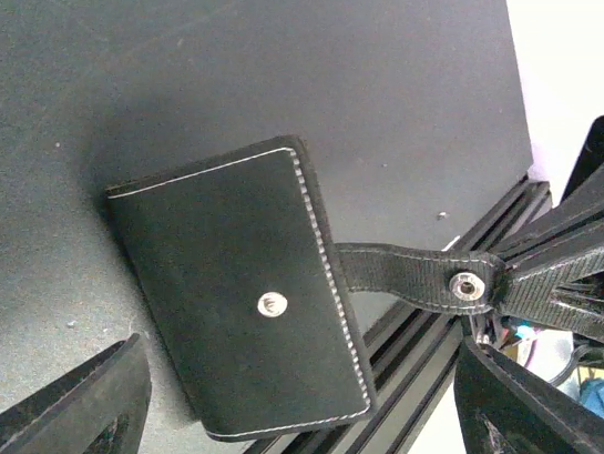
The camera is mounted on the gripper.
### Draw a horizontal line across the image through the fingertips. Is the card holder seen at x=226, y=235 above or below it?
Above.

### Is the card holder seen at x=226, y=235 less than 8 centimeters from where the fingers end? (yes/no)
Yes.

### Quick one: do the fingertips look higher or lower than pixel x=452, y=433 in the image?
Higher.

